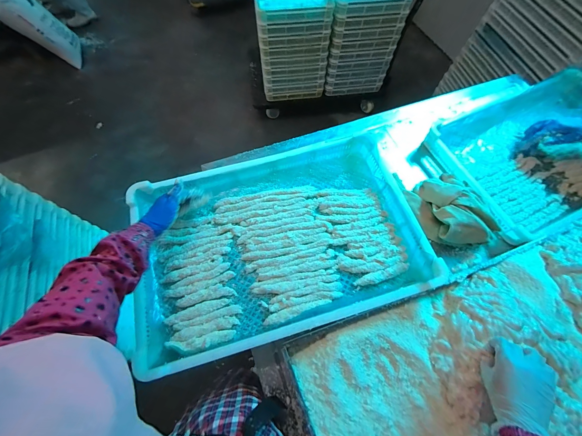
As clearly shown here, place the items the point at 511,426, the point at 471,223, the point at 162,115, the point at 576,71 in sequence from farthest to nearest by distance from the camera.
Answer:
the point at 162,115 → the point at 576,71 → the point at 471,223 → the point at 511,426

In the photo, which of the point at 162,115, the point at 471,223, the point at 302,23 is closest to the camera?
the point at 471,223

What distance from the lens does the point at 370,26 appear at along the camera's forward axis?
4.596ft

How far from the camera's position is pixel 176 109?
199.3 cm

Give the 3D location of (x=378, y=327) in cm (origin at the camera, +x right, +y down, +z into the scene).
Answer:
(17.1, 21.3, 49.2)

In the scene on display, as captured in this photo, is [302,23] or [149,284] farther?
[302,23]

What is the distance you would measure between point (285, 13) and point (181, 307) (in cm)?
145.4

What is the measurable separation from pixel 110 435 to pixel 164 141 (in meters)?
2.067

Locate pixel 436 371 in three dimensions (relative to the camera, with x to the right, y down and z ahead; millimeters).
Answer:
(266, 281, 462)

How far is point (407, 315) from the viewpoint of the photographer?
50.3 centimetres

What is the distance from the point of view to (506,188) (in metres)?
0.684

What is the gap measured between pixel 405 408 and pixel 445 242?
37.9 centimetres

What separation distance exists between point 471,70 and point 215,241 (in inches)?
74.96

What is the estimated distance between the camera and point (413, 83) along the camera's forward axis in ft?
6.559

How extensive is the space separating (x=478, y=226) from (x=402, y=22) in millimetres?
1409

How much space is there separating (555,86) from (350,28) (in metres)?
0.996

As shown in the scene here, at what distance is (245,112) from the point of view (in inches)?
76.53

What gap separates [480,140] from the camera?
2.499ft

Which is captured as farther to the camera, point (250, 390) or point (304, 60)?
point (304, 60)

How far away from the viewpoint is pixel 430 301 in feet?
1.718

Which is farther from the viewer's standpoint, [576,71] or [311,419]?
[576,71]

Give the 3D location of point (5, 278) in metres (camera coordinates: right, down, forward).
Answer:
(-0.776, 0.164, 0.685)

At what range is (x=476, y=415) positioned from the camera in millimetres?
421
